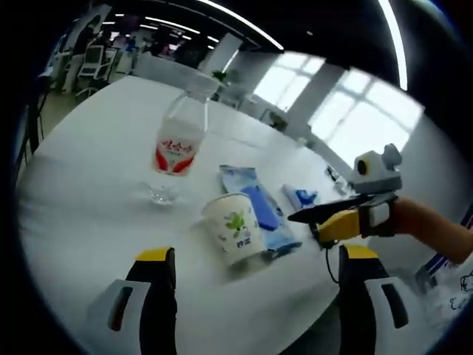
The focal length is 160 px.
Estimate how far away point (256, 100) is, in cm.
348.2
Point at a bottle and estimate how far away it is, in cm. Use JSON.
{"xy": [181, 132], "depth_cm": 14.0}
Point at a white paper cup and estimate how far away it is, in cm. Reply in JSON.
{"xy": [229, 214], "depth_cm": 18.3}
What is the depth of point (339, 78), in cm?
221.6
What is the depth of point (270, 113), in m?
3.034
